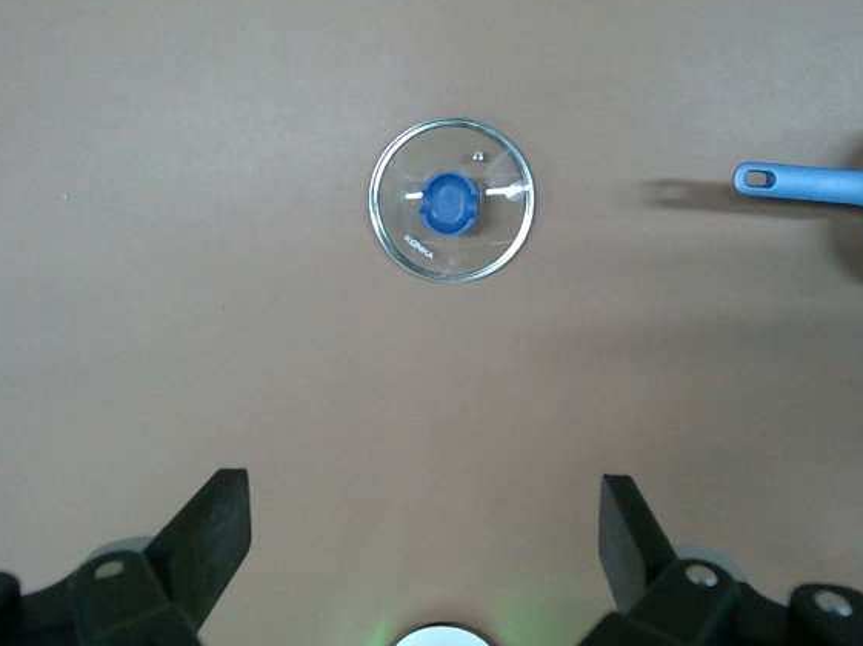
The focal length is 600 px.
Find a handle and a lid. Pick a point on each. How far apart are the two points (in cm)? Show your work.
Handle: at (819, 185), depth: about 52.6 cm
Lid: at (451, 202), depth: about 57.7 cm
Gap across the image: about 32.8 cm
Depth gap = 57.7 - 52.6 = 5.1 cm
Distance = sqrt(gap across the image^2 + depth gap^2) = sqrt(32.8^2 + 5.1^2) = 33.2 cm
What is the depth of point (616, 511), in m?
0.134
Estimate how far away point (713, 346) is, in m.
0.653
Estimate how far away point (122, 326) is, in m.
0.664
